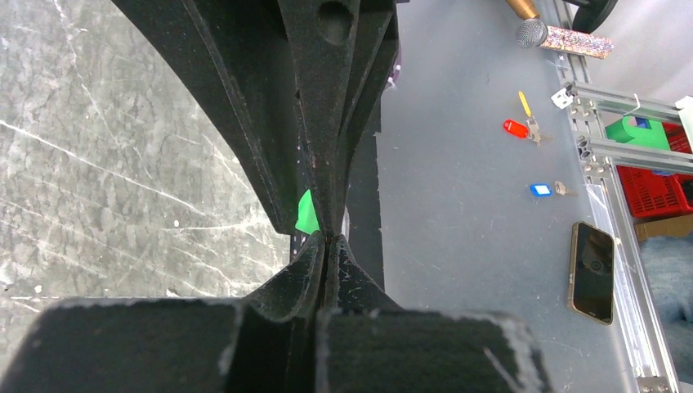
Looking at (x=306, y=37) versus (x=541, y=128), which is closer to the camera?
(x=306, y=37)

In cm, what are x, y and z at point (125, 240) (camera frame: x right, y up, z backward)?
(-24.5, -4.6, -39.0)

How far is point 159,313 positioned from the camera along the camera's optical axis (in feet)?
0.117

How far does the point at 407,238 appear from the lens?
1.578 ft

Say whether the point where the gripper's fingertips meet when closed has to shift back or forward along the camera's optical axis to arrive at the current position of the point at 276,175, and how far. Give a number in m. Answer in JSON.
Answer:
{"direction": "back", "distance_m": 0.031}

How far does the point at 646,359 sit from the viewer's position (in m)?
0.529

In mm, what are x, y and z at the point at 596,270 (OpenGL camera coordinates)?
(389, -111, -541)

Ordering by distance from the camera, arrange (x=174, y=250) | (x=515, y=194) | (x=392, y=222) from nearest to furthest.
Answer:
(x=174, y=250) < (x=392, y=222) < (x=515, y=194)

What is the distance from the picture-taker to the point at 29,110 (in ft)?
1.333

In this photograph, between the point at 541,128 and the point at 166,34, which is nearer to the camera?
the point at 166,34

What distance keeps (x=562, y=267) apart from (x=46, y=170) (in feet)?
2.289

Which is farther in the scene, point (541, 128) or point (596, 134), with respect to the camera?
point (596, 134)

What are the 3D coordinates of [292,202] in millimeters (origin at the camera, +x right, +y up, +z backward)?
(-20, -1, -133)

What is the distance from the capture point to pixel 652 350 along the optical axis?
0.538 m

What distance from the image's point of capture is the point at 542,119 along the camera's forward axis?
24.77 inches

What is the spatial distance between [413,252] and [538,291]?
20.3 cm

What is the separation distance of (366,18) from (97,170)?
421 mm

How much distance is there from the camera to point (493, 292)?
1.608 feet

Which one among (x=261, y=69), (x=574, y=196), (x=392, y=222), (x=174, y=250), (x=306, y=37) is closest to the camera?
(x=306, y=37)

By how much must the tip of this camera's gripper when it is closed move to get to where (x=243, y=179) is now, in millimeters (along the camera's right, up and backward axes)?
(-124, 42, -300)

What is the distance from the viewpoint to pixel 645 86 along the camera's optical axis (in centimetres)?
138.0

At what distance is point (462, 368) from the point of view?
0.032 m

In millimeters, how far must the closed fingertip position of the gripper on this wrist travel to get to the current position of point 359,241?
314

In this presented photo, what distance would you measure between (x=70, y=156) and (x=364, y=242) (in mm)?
363

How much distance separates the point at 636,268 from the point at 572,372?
0.232m

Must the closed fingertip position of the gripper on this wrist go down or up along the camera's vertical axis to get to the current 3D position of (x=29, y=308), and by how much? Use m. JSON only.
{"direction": "down", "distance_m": 0.092}

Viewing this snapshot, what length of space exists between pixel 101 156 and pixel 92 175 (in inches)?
0.98
